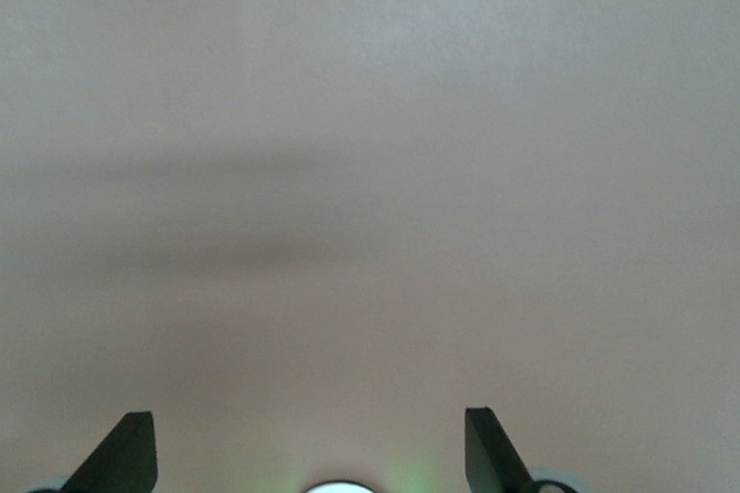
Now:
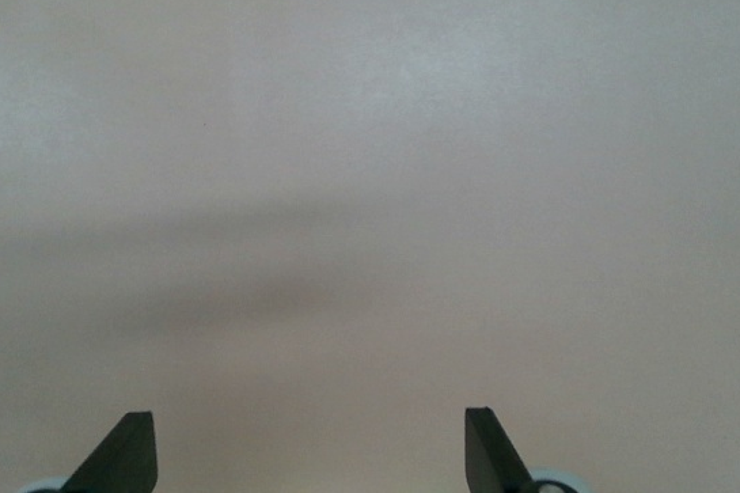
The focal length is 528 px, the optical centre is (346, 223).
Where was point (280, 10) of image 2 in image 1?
out of view
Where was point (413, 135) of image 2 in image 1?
[428, 76]
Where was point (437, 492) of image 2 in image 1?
[420, 437]
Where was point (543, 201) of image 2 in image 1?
[555, 156]
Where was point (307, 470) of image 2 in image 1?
[293, 409]
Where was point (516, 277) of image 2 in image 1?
[519, 232]
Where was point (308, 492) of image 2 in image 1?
[293, 429]
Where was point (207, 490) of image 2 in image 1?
[191, 422]
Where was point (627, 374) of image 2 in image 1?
[618, 335]
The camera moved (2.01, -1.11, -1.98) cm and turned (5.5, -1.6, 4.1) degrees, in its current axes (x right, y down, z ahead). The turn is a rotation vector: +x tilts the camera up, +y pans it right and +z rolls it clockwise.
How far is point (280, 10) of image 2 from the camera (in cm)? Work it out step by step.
Match in image 1: out of view, so can't triangulate
Depth ≈ 58.8 cm
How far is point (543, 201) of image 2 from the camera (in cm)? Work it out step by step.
Match in image 1: (555, 156)
Lens distortion: small
Corrected for the turn = (555, 156) rotated by (-5.5, 1.6, -4.1) degrees = (567, 191)
Parallax in x = 567 - 543 = 24 px
Pixels from centre = 567 - 346 = 221 px
Depth = (focal length * move right - pixels from centre * move ahead) / parallax = (528 * 2.01 - 221 * (-1.98)) / 24 = (1061.28 - (-437.58)) / 24 = 1498.86 / 24 = 62.5 cm
